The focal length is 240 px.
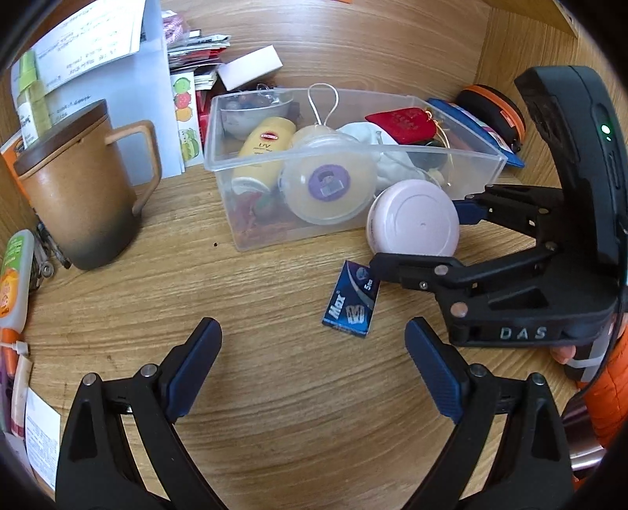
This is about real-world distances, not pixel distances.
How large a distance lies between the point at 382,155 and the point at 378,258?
62 millimetres

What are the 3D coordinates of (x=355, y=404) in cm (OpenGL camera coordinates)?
(2.1, -7.9, -10.8)

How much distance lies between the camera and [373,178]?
148 mm

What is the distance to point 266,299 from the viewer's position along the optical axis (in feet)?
0.474

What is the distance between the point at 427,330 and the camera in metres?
0.094

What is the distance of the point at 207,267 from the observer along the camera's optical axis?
0.155 m

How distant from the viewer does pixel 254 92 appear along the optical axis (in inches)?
8.08

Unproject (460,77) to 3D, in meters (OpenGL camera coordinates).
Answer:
(0.306, 0.371, -0.332)

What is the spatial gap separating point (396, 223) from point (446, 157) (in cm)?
7.3

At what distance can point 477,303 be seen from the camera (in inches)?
3.13

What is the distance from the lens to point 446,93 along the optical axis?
14.28 inches

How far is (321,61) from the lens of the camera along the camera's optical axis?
0.920ft

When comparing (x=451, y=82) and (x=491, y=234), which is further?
(x=451, y=82)

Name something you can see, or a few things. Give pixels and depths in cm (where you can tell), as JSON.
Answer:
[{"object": "small blue packet", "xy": [351, 300], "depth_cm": 14.1}, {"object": "brown lidded mug", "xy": [78, 196]}, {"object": "bin", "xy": [243, 219], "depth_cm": 14.2}, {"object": "jar", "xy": [412, 223], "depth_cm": 13.6}]

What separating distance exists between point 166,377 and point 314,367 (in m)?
0.079

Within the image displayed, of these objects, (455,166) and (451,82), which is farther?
(451,82)

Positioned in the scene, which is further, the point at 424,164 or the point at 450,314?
the point at 424,164
